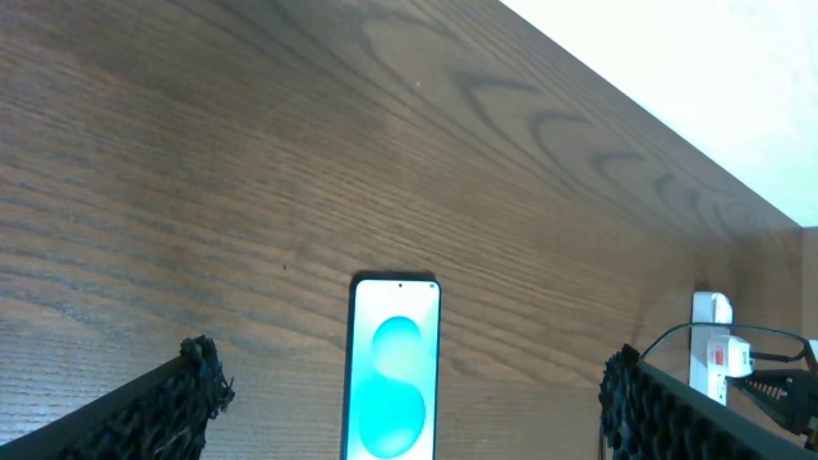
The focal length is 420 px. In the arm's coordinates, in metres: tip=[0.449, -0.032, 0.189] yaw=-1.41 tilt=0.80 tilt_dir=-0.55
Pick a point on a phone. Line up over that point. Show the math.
Phone: pixel (393, 330)
Going straight down, the gripper lands at: (236, 314)
Gap right in the picture ≈ 0.107 m
Gap up in the picture ≈ -0.015 m
Picture right, in the arm's axes = (cos(yaw), sin(yaw)) = (cos(-1.41), sin(-1.41)) = (0.160, -0.987)
Picture up, in the arm's axes = (-sin(yaw), cos(yaw)) = (0.987, 0.160)
Move = gap right × picture right + gap up × picture up = 0.107 × (0.160, -0.987) + (-0.015) × (0.987, 0.160) = (0.002, -0.108) m
New position = tip + move = (0.449, -0.032) + (0.002, -0.108) = (0.451, -0.140) m
Length of the move = √(0.002² + (-0.108)²) = 0.108 m
Lined up before the move (within 0.02 m)? 0.108 ≥ 0.02, so no
